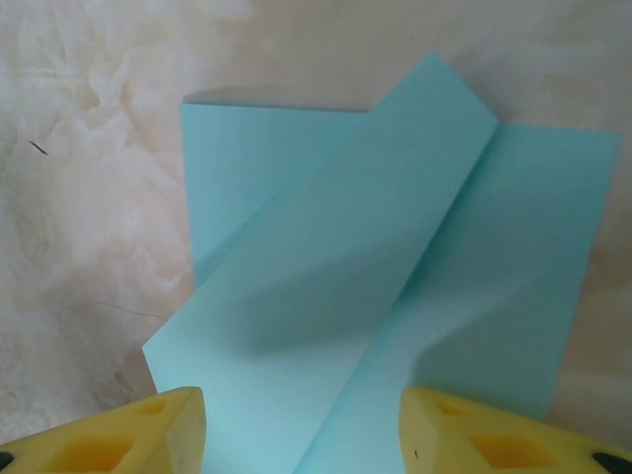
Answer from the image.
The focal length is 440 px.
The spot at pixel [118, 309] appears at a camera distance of 0.17 meters.
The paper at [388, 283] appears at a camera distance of 0.09 meters.
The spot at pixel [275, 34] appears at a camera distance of 0.09 meters.
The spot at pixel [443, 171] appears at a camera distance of 0.08 meters.
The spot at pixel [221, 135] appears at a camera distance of 0.11 meters.
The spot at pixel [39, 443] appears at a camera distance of 0.07 meters.
